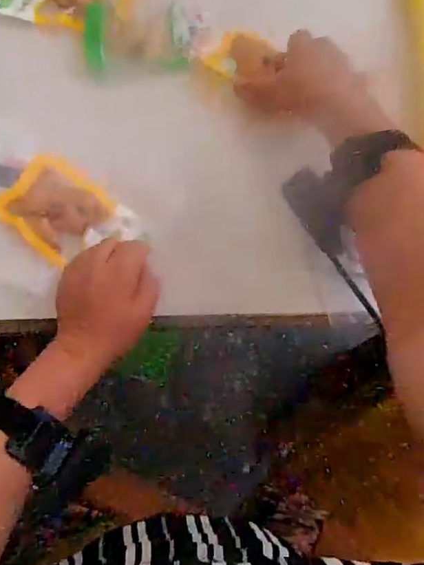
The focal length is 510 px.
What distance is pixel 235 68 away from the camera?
499mm

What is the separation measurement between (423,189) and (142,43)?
321mm

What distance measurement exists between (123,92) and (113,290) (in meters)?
0.223

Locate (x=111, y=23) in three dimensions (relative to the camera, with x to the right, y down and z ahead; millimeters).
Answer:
(-104, -267, 513)

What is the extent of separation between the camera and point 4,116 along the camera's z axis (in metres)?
0.458

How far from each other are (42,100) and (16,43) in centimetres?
8.0

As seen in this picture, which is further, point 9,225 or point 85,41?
point 85,41

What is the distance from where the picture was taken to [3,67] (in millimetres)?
480

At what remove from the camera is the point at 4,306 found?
412 millimetres

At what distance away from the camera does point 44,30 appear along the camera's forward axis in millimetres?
506

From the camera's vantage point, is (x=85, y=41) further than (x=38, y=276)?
Yes

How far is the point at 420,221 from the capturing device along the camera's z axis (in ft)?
1.118

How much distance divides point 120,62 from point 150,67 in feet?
0.099

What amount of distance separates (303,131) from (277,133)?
2.3 cm

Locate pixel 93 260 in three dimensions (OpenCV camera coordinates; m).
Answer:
(-0.094, -0.018, 0.391)

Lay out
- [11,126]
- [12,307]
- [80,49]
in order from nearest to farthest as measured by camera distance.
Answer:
[12,307], [11,126], [80,49]

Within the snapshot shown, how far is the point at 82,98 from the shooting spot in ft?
1.601

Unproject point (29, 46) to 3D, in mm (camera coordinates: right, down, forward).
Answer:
(-186, -240, 497)

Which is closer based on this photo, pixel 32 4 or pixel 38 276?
pixel 38 276

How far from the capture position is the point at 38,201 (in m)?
0.434

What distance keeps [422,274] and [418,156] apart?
0.084 m

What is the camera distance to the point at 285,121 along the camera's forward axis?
1.576ft

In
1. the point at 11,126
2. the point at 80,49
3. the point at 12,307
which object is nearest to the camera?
the point at 12,307
